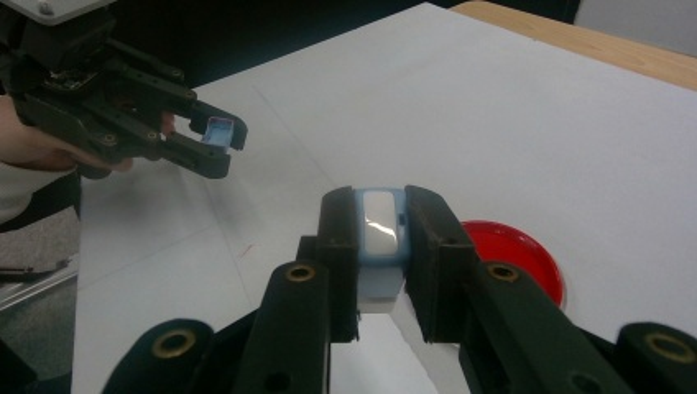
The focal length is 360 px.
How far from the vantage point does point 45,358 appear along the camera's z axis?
96.5 cm

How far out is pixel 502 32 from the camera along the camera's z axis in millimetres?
426

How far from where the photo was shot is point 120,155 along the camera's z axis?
21.5 centimetres

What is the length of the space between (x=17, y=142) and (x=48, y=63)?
0.069 metres

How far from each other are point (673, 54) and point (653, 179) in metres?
0.235

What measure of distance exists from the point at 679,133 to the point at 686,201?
0.073 m

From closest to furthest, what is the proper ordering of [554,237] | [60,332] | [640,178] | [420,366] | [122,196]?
1. [420,366]
2. [554,237]
3. [640,178]
4. [122,196]
5. [60,332]

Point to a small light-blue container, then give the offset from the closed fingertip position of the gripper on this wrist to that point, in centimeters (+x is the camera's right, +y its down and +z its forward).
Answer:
(380,227), offset (0.0, 0.1, -2.1)

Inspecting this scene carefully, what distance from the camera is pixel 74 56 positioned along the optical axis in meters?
0.201

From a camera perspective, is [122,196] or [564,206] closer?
[564,206]

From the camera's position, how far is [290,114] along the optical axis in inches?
14.62

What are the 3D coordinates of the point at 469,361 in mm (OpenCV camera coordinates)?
(24, 33, 71)

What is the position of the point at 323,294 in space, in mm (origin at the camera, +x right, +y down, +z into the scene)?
(-4, 18, 64)

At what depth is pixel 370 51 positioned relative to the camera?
0.443m

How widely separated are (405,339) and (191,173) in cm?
24.1

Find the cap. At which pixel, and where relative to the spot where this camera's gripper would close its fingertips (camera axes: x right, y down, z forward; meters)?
[219,130], offset (-0.095, -0.051, 0.127)

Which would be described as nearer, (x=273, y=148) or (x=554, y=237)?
(x=554, y=237)

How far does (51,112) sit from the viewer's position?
0.202 meters

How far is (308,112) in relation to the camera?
36.9cm
